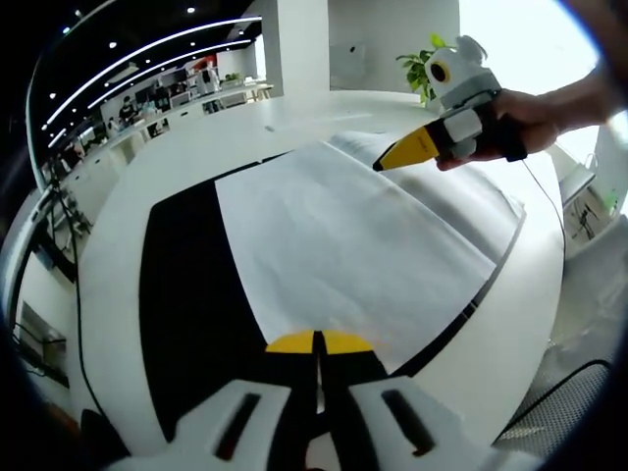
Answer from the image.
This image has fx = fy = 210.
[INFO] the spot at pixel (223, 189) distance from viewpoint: 24.5 centimetres
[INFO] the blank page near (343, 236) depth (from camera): 17.6 centimetres
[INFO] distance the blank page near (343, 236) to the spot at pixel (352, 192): 6.4 centimetres
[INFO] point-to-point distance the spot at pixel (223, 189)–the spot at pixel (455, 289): 27.5 centimetres
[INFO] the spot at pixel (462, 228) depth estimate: 16.9 centimetres
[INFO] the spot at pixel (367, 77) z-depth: 236.5 centimetres
